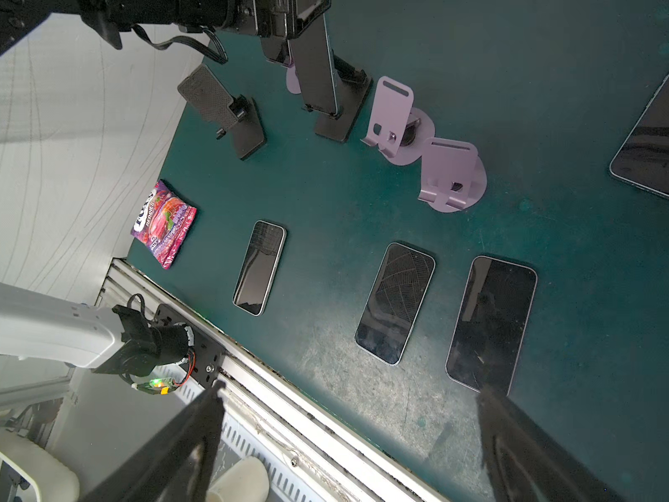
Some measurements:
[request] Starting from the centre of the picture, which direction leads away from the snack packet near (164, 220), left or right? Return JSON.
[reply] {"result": "right"}
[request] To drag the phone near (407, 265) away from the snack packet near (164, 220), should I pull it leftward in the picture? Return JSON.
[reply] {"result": "no"}
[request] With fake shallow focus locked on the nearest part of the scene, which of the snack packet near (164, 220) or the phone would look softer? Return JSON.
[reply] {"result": "the snack packet"}
